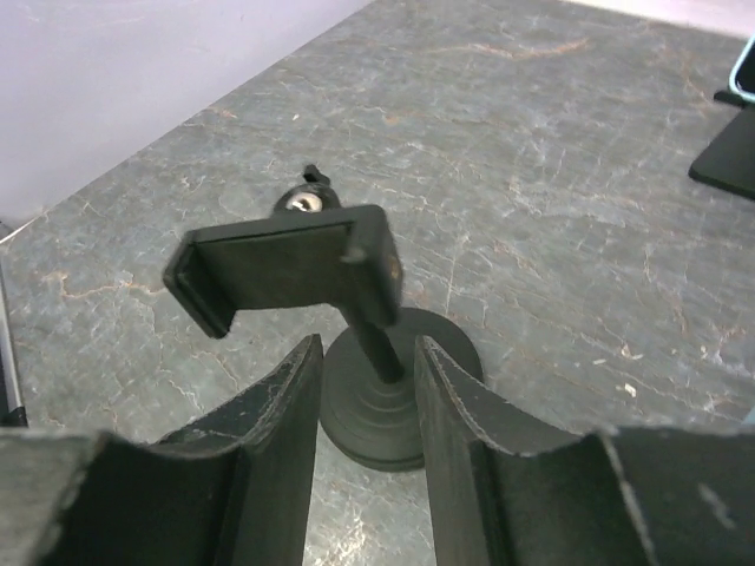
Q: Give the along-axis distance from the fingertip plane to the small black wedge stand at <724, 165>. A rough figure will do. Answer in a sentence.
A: The fingertips would come level with the small black wedge stand at <724, 165> after a forward move of 0.20 metres.
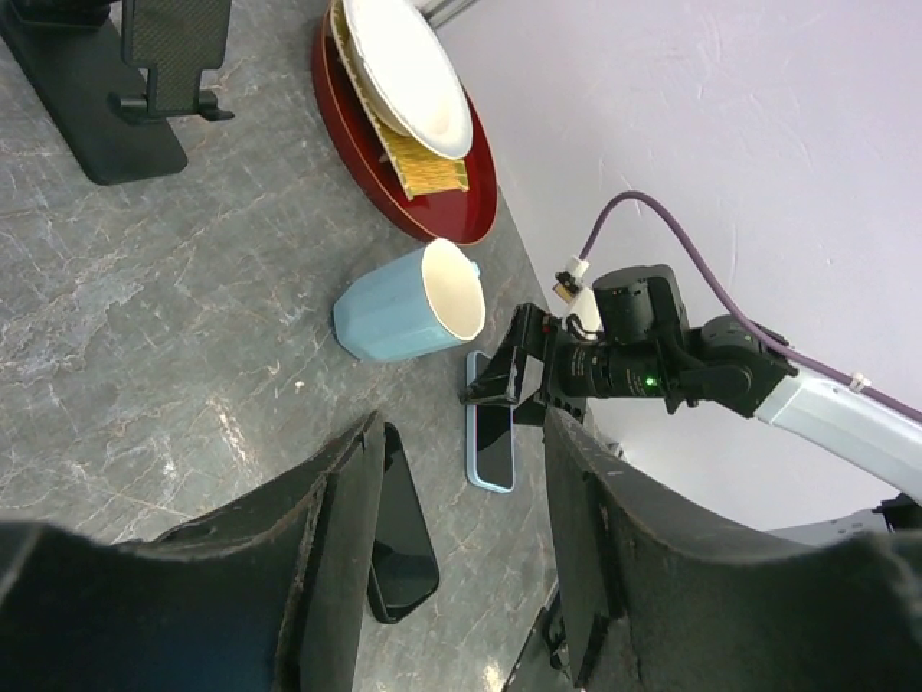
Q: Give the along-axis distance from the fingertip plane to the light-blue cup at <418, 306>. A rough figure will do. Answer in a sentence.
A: The fingertips would come level with the light-blue cup at <418, 306> after a forward move of 0.21 metres.
